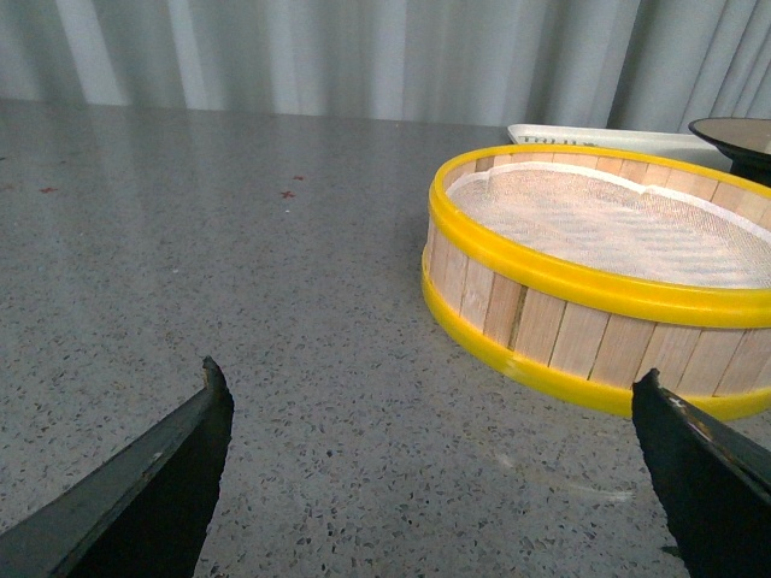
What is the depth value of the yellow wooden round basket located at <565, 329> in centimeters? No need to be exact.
21 centimeters
